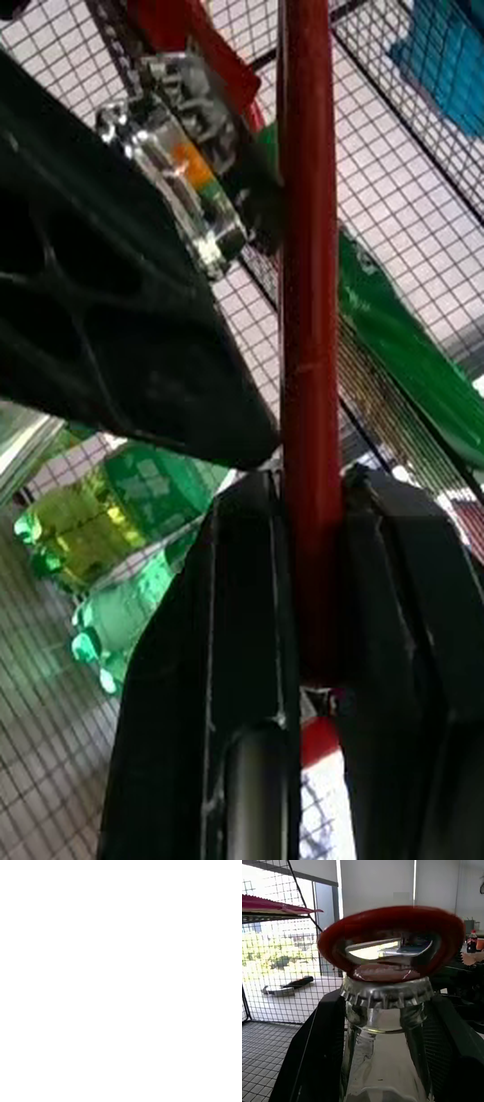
### Is the distance from the camera to the spot at [297, 913] smaller than the distance from the camera to the spot at [435, 959]? (Y/N)
N

### Distance of the spot at [393, 1006] from the lens?
~6.9 centimetres

### What depth does the camera see the spot at [442, 985] at?
~15.2 centimetres

### What's the front-to-back distance from the spot at [243, 1070] to the spot at [245, 1036], relative to the camera?
~9.0 centimetres

### I want to know how far the spot at [476, 1024] is from the spot at [297, 913].
~24.3 centimetres

### Estimate depth: the spot at [476, 1024].
~14.1 centimetres

